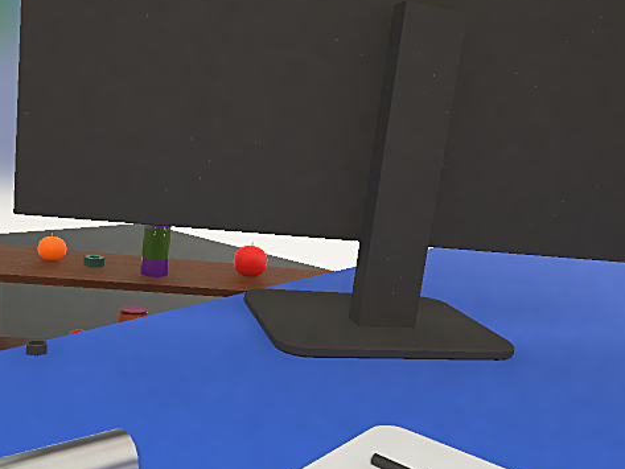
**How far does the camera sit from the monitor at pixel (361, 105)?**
0.570m

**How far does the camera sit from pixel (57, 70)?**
0.500m

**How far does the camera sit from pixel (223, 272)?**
1.652m

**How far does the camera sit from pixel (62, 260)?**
1.565m

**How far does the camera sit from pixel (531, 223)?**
0.641m

